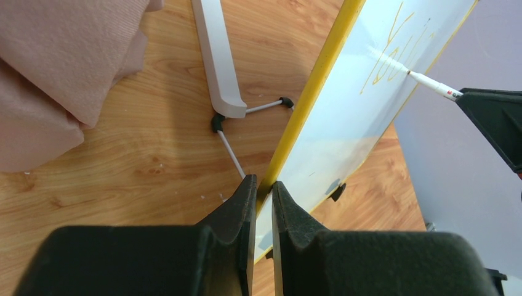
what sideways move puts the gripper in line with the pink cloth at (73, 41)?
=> left: 3.2 cm
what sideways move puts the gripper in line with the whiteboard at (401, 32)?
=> right: 7.8 cm
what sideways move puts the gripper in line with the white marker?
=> right: 16.7 cm
